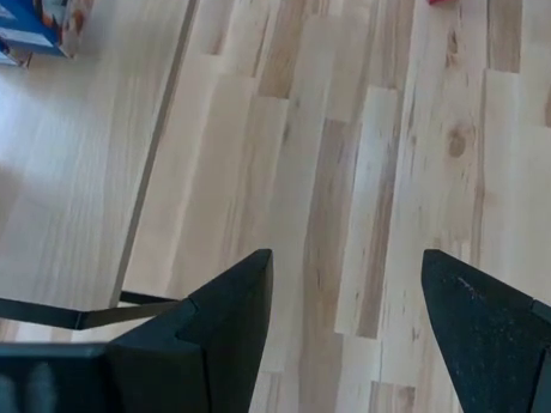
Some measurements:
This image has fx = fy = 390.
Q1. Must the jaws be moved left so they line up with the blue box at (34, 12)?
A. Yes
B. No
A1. A. Yes

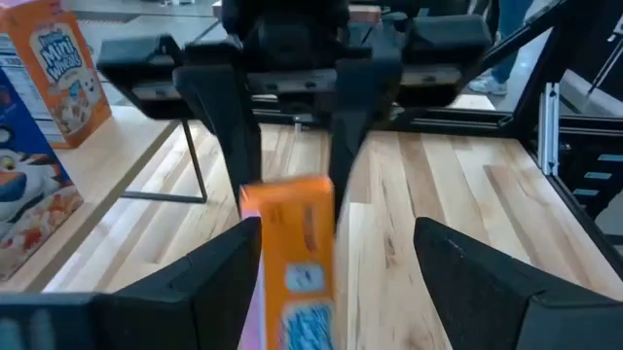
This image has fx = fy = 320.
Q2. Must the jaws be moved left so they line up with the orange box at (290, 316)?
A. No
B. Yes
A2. B. Yes

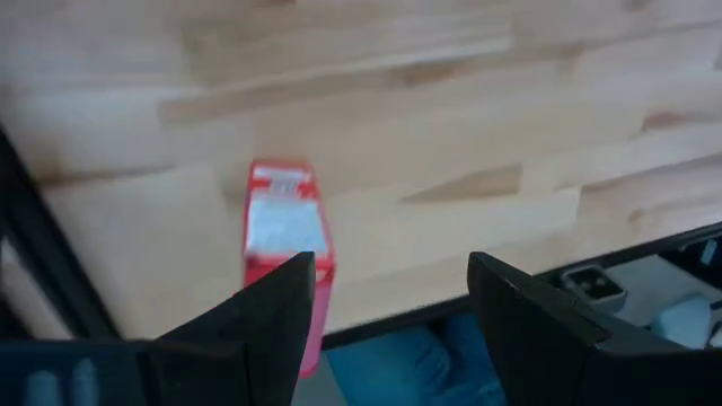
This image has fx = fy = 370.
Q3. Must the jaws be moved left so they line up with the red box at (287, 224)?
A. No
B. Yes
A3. B. Yes

